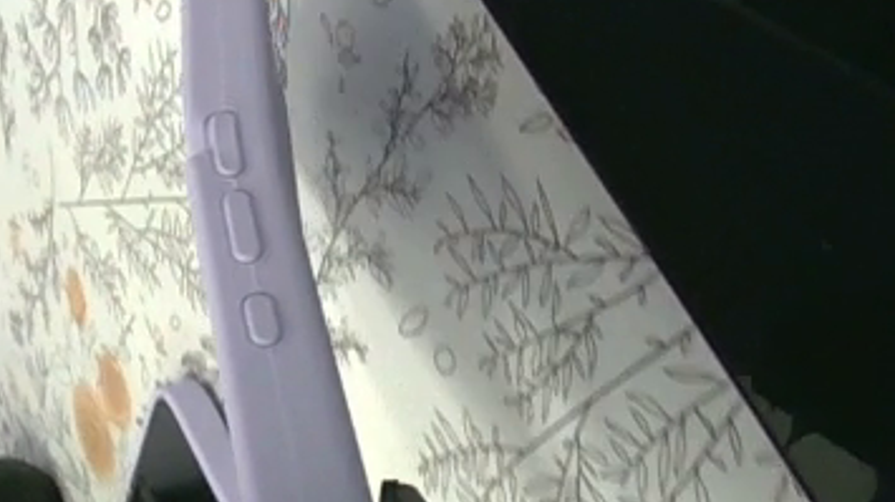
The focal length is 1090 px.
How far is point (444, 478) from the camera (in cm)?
22.3
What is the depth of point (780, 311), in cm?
13.7
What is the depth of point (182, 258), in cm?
30.9
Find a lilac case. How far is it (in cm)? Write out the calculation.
Pixel: (288, 422)
Endpoints: (219, 350), (325, 332)
Apparent span = sqrt((325 - 219)**2 + (350 - 332)**2) = 108 px
Physical span ~ 1.1 cm
Depth = focal length * physical span / apparent span = 1090 * 1.1 / 108 = 11.1 cm
